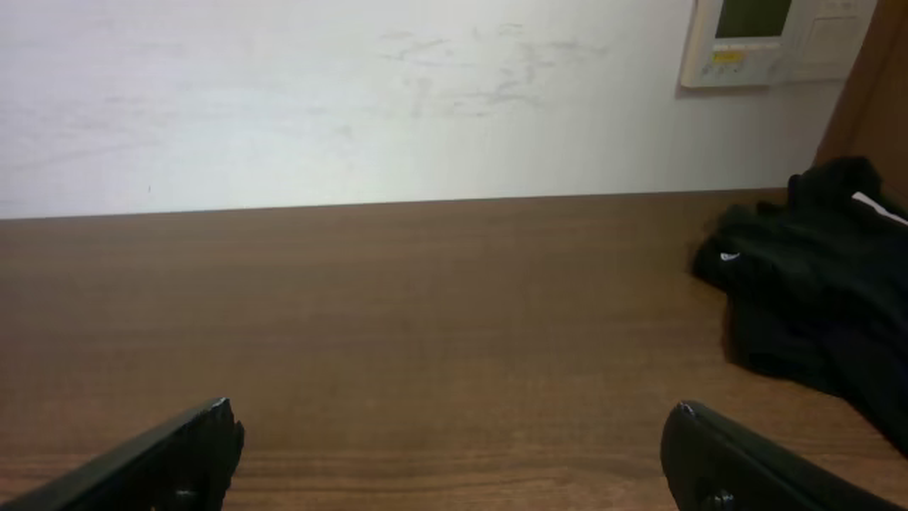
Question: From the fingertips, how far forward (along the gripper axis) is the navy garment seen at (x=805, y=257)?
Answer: about 29.9 cm

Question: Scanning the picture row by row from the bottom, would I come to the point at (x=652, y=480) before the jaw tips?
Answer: yep

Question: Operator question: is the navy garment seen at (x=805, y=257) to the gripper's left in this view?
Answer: nope

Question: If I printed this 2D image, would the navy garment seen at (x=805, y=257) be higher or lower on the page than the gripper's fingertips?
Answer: higher

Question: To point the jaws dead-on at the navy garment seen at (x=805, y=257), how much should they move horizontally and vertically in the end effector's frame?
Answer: 31.4 cm right / 10.0 cm down

